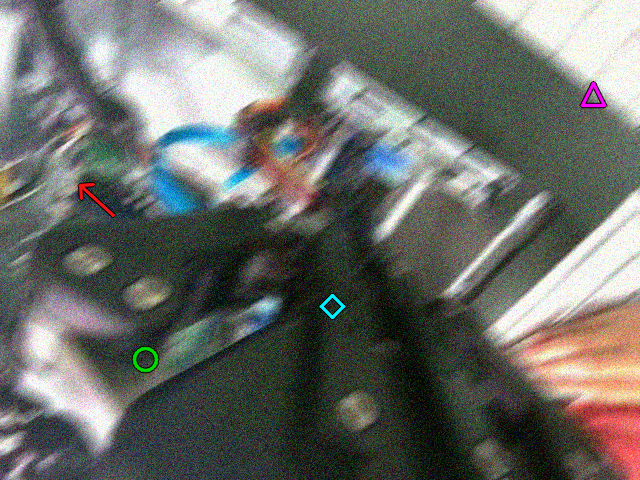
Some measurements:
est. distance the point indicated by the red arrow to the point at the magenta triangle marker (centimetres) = 33.0
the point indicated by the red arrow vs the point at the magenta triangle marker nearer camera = point at the magenta triangle marker
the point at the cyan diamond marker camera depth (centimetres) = 8.7
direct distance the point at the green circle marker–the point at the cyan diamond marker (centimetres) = 3.9
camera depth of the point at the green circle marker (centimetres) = 7.2
